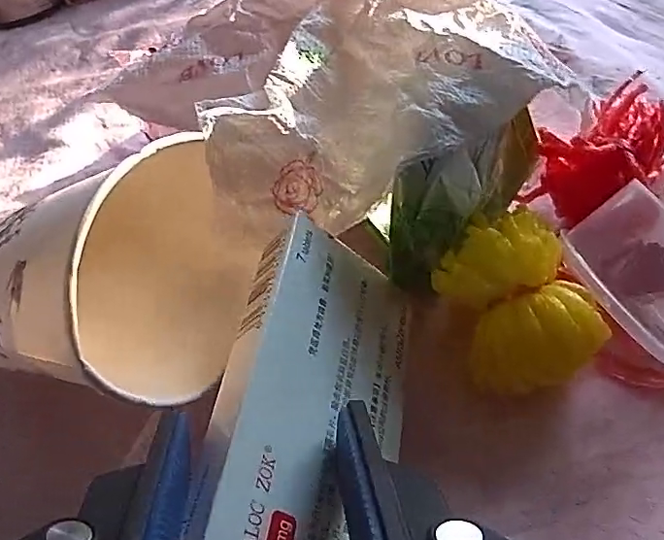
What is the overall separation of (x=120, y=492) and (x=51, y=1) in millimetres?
438

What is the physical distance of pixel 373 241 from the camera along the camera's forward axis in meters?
0.17

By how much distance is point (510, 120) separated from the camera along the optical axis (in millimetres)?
156

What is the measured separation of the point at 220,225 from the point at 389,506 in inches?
3.31

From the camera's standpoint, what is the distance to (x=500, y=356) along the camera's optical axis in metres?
0.15

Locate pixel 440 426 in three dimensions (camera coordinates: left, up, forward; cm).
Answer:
(-2.9, -4.1, 15.3)

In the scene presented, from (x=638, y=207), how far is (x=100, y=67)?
288 millimetres

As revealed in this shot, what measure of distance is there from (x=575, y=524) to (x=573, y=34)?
30.2cm

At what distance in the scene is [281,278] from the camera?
132mm

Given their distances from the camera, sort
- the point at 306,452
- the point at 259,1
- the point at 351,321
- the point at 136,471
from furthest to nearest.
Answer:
the point at 259,1
the point at 351,321
the point at 306,452
the point at 136,471

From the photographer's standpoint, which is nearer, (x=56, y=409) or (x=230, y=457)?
(x=230, y=457)

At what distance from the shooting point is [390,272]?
17.2 centimetres

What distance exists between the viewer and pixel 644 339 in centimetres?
14.5

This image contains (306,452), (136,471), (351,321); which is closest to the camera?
(136,471)

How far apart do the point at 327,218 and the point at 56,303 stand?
0.235 ft

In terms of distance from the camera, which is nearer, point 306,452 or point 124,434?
point 306,452

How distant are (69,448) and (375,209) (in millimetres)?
106

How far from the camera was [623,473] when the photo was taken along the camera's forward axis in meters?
0.14

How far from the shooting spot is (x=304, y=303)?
5.28 inches

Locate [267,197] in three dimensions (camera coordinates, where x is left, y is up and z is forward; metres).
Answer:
(0.016, 0.018, 0.147)

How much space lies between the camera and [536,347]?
0.14 meters

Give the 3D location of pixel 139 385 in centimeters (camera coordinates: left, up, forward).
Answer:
(4.0, -2.4, 12.0)

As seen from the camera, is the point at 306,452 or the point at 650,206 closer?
the point at 306,452
